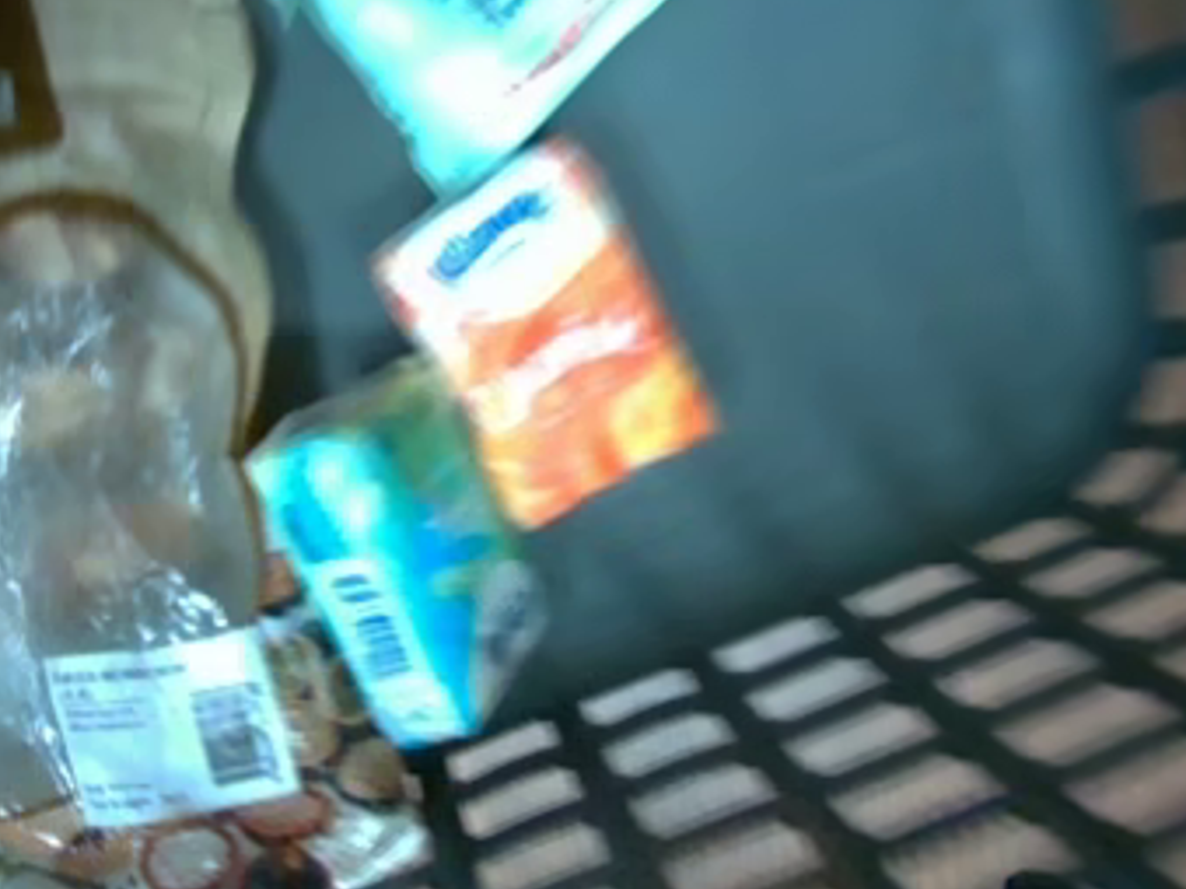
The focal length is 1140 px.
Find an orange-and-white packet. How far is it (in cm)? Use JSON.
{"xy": [519, 288], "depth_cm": 25.3}
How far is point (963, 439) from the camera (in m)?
0.301
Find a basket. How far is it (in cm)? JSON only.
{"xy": [1093, 593], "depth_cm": 25.6}
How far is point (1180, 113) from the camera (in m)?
0.257
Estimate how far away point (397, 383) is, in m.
0.260
